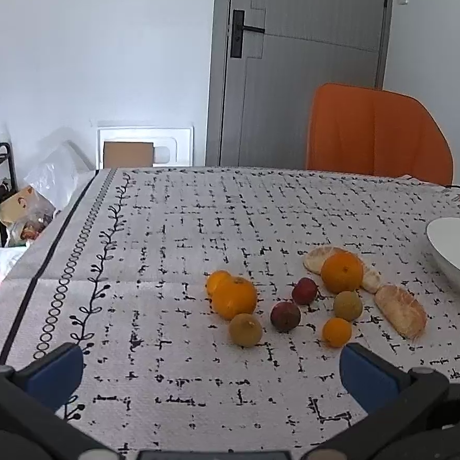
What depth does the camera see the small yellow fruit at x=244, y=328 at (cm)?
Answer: 30.3 cm from the camera.
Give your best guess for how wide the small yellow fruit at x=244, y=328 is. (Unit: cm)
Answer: Approximately 2.7 cm.
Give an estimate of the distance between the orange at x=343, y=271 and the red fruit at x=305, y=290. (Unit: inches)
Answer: The distance is about 1.7 in.
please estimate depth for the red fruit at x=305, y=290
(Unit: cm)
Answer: Roughly 35.7 cm from the viewpoint.
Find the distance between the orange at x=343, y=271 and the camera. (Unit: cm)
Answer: Approximately 36.4 cm.
